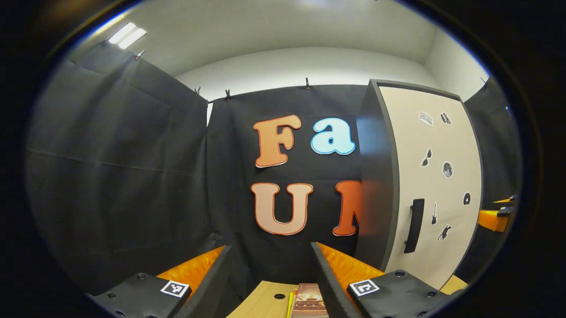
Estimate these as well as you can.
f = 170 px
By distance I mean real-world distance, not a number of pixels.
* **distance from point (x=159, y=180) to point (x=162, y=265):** 40.4 cm
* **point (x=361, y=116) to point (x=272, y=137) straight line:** 46.8 cm
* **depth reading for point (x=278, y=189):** 77.5 cm
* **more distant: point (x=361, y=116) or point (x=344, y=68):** Point (x=344, y=68)
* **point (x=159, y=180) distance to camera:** 52.0 cm
